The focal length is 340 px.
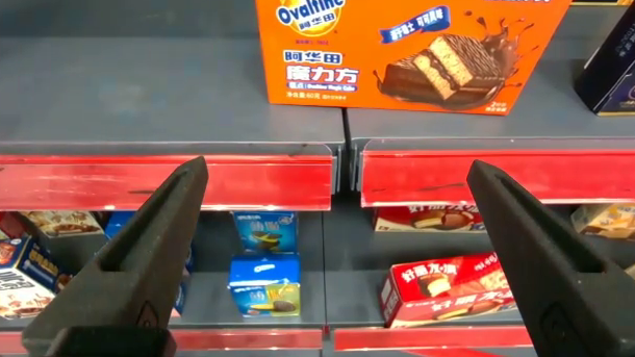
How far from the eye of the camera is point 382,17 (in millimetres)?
196

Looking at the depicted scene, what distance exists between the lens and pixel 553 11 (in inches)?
7.29

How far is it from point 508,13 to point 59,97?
0.32 m

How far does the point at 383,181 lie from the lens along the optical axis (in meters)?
0.23

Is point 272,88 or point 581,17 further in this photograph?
point 581,17

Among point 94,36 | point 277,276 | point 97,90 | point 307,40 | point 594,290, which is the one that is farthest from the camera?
point 277,276

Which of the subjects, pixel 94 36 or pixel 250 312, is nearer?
pixel 94 36

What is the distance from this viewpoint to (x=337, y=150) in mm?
228

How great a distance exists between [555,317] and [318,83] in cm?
19.0

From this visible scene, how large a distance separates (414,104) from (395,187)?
61 mm

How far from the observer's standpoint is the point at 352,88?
0.767 ft

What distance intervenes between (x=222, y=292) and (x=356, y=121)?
1.449 ft

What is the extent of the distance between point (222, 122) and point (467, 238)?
0.52m

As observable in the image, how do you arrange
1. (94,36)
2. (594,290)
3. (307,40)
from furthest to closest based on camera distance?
(94,36) > (307,40) > (594,290)

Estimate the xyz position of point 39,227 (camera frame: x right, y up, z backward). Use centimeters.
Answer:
(-50.5, -8.9, -61.0)

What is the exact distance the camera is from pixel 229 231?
63.1 cm

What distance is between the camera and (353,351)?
1.809ft

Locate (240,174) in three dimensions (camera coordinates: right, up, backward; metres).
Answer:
(-0.052, 0.003, -0.229)

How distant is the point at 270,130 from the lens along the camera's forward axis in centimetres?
23.5

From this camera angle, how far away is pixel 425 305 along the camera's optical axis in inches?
18.27

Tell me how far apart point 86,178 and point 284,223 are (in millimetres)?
295

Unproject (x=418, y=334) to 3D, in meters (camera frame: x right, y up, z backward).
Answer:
(0.159, -0.245, -0.531)
